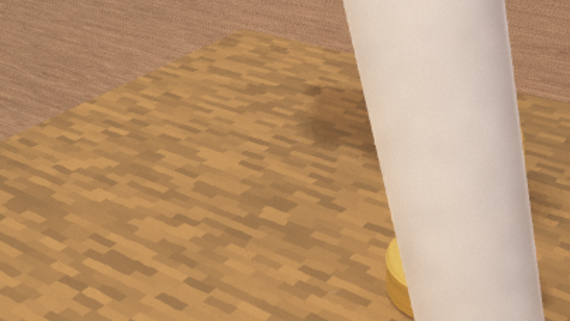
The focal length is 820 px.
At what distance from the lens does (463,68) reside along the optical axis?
26.6cm

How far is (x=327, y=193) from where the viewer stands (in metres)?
0.829

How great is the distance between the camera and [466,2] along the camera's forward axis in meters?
0.255

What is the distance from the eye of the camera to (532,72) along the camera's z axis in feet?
8.638

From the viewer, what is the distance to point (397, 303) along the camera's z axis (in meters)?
0.662

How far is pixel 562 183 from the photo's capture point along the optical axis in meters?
0.808

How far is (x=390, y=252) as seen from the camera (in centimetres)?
67.6
